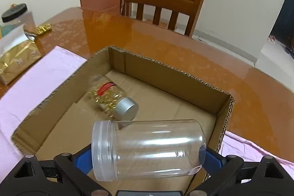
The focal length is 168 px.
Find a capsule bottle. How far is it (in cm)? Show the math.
Location: (112, 99)
Opposite edges: (103, 111), (122, 89)
Apparent size = sqrt((122 - 103)**2 + (111 - 89)**2) = 29 px
Real size ~ 4.8 cm
Distance from the camera = focal length * real size / apparent size = 168 * 4.8 / 29 = 27.8 cm
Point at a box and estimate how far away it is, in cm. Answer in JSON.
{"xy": [224, 119], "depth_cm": 22.7}
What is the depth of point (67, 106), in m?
0.27
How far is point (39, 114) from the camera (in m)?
0.22
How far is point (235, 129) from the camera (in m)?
0.30
